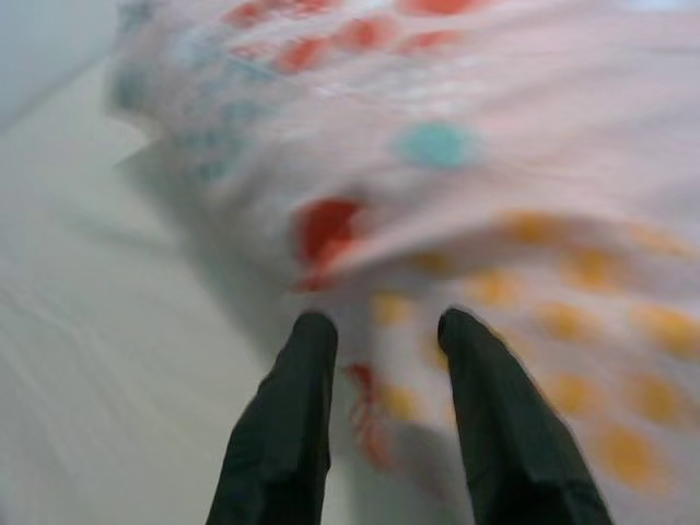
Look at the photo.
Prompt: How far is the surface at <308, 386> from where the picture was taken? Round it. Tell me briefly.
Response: The estimated depth of the surface at <308, 386> from the camera is 8 cm.

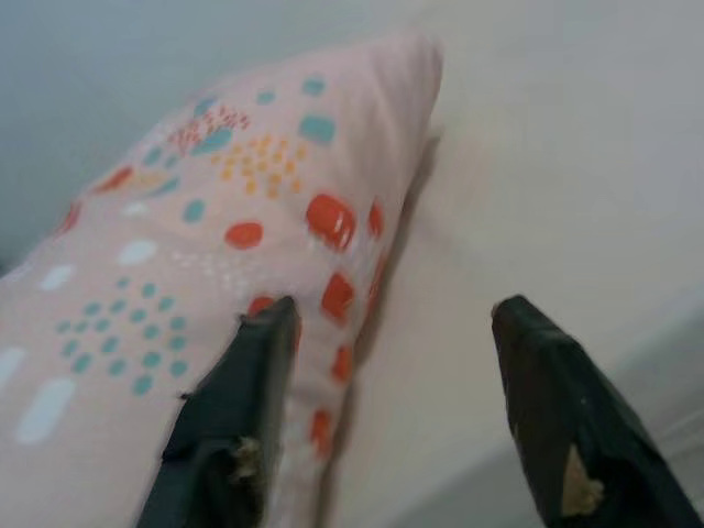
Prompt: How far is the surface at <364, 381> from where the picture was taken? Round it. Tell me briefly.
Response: The estimated depth of the surface at <364, 381> from the camera is 26 cm.

